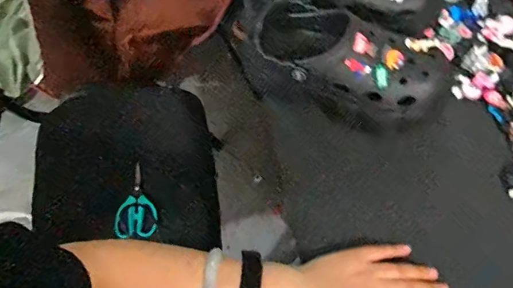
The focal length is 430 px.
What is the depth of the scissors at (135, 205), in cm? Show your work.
Edges: (139, 162), (134, 238)
Physical size parallel to the image plane: about 15.7 cm
Size in pixels = sqrt((139 - 134)^2 + (238 - 162)^2) = 76 px
Distance from the camera = focal length * physical size / size in pixels = 430 * 15.7 / 76 = 88.8 cm
